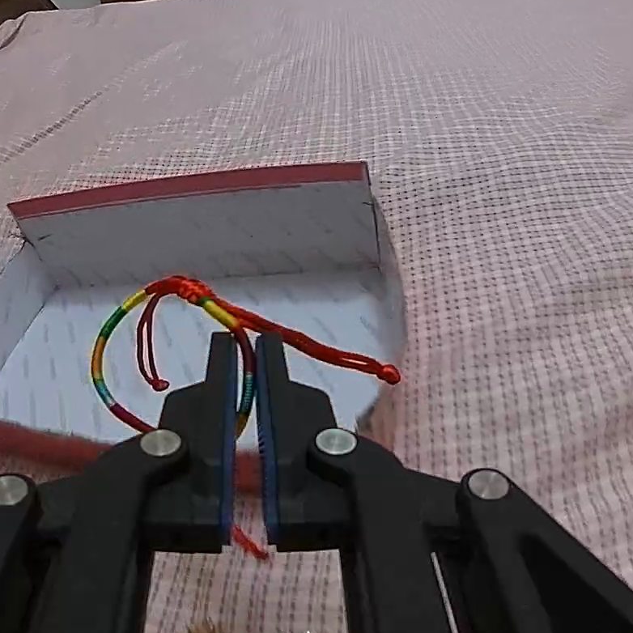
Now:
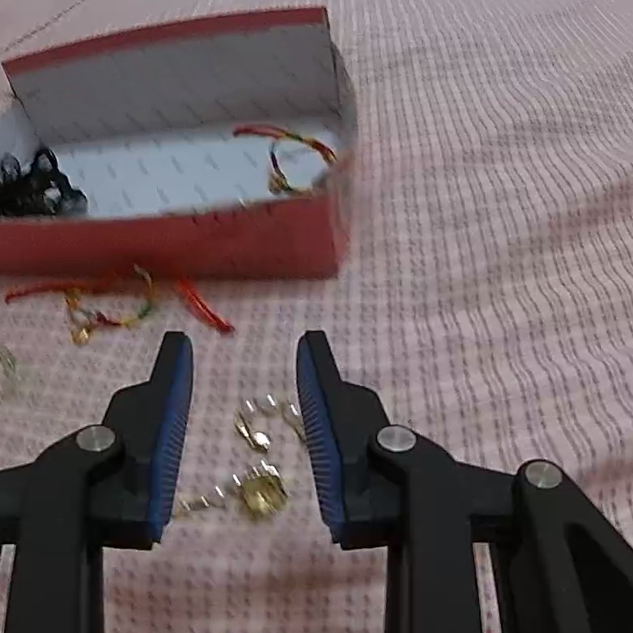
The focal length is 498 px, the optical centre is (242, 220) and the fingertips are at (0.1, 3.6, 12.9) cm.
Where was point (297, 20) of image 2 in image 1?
[332, 177]
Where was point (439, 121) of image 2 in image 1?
[489, 281]
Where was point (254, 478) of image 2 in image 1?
out of view
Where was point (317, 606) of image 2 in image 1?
out of view
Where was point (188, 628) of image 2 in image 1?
out of view
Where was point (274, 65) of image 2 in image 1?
[307, 220]
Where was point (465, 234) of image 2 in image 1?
[517, 439]
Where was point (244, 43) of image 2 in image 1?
[274, 198]
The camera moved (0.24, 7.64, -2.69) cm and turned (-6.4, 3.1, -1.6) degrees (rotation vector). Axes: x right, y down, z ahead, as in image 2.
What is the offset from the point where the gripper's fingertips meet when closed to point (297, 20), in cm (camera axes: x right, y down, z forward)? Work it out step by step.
Match in image 1: (332, 177)
Lens distortion: too large to triangulate
Depth: about 30.9 cm
Right of the camera: about 3.7 cm
Down from the camera: about -13.2 cm
From the fingertips = (right, down, depth) - fingertips = (3.7, -13.2, 30.9) - (0.1, 3.6, 12.9) = (3.6, -16.8, 18.0) cm
Between the fingers? no
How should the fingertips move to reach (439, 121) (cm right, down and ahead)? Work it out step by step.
Match in image 1: (489, 281)
Lens distortion: too large to triangulate
Depth: about 30.6 cm
Right of the camera: about 13.0 cm
Down from the camera: about -6.6 cm
From the fingertips = (right, down, depth) - fingertips = (13.0, -6.6, 30.6) - (0.1, 3.6, 12.9) = (12.9, -10.2, 17.7) cm
Between the fingers? no
